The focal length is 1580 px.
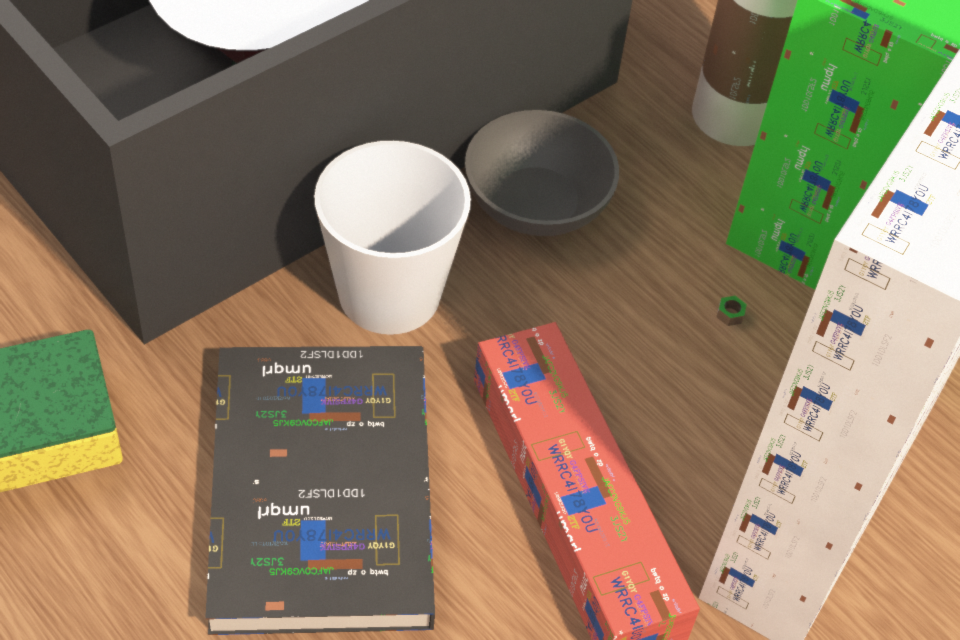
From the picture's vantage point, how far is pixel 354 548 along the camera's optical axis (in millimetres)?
842

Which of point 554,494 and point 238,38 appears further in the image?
point 238,38

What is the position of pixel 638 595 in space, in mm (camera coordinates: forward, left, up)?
(813, -82, -142)

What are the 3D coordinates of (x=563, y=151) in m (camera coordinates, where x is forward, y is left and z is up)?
(1.036, -0.055, 0.110)

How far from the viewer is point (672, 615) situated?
0.808 metres

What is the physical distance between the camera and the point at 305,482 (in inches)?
34.02

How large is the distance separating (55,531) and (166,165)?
208 mm

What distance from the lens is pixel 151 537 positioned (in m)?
0.859

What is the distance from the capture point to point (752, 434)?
926mm

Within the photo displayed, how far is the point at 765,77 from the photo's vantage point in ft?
3.336

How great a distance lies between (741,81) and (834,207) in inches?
5.05

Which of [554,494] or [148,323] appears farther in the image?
[148,323]

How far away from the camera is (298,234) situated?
0.965m

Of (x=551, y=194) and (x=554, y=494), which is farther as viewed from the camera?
(x=551, y=194)

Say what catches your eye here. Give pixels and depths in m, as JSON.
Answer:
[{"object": "cup", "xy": [391, 218], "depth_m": 0.964}, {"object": "box", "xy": [582, 490], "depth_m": 0.849}]

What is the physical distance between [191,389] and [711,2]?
492 mm

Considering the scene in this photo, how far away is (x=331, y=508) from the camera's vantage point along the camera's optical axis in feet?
2.807

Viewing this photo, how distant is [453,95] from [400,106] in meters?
0.044
